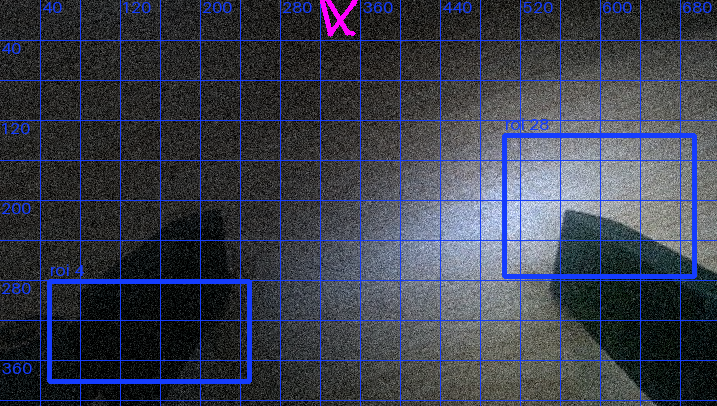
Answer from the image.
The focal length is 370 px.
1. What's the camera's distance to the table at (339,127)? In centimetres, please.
The depth is 15.2cm.
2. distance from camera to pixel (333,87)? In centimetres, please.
Maybe 16.4cm.
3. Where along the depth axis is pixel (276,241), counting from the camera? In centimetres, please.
Depth: 12.8cm.
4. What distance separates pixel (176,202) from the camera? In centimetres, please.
That's 13.6cm.
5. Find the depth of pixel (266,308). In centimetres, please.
The depth is 11.7cm.
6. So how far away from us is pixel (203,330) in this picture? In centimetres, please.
It's roughly 8.6cm from the lens.
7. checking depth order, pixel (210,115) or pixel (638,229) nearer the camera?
Pixel (638,229), I think.
